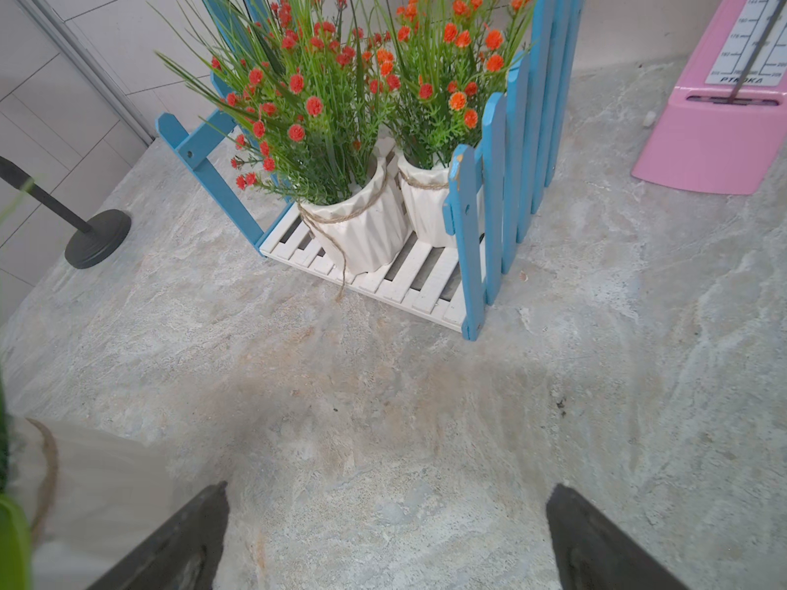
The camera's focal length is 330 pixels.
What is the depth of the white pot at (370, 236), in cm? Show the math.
Actual size ≈ 8.7 cm
Edges: (323, 249), (399, 194)
Size in the image = √((399 − 323)² + (249 − 194)²) = 94 px
Distance = focal length × actual size ÷ size in the image = 330 × 8.7 ÷ 94 = 30.5 cm
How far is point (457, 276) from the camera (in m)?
0.314
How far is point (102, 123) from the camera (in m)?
0.716
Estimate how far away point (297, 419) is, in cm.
31.0
